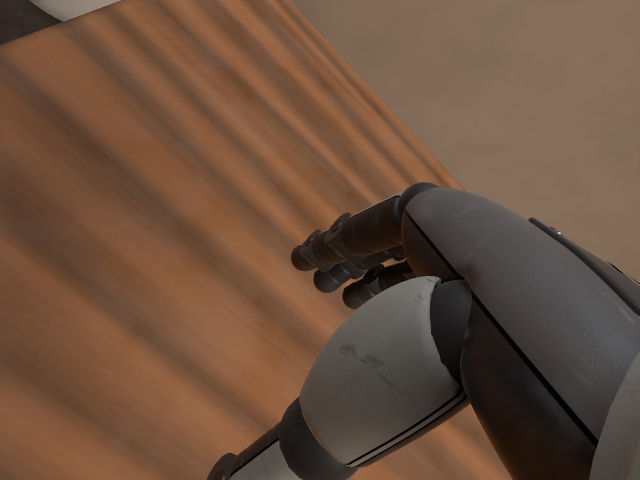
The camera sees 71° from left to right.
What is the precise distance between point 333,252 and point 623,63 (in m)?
1.750

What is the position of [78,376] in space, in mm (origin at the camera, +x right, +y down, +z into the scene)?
(-111, 63, 207)

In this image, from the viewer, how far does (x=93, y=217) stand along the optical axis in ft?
0.802

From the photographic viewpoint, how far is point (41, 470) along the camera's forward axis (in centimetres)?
18.4

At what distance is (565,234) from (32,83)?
2.074 m

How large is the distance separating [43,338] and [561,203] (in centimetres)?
200.0

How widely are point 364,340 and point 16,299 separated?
7.60 inches

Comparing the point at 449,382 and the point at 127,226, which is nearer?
the point at 449,382

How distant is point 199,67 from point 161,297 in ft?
0.642

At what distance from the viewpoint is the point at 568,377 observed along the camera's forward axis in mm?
54

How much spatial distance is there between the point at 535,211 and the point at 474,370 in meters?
2.055

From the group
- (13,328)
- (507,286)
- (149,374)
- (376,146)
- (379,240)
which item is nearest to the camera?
(507,286)

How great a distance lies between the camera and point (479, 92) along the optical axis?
5.522 feet

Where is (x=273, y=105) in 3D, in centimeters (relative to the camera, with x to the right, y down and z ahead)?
(-4.0, -11.7, 38.9)

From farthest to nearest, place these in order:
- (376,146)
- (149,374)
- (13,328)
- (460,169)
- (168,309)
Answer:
(460,169), (376,146), (168,309), (149,374), (13,328)

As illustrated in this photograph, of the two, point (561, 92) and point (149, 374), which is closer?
point (149, 374)

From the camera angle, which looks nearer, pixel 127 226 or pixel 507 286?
pixel 507 286

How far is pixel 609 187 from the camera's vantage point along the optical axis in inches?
68.60

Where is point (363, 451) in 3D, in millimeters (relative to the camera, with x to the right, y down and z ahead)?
(8, 39, 83)

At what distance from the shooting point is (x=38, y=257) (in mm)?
218

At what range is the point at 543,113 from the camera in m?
1.654

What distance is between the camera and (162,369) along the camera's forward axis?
0.762 feet

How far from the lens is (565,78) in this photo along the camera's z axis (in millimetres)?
1558
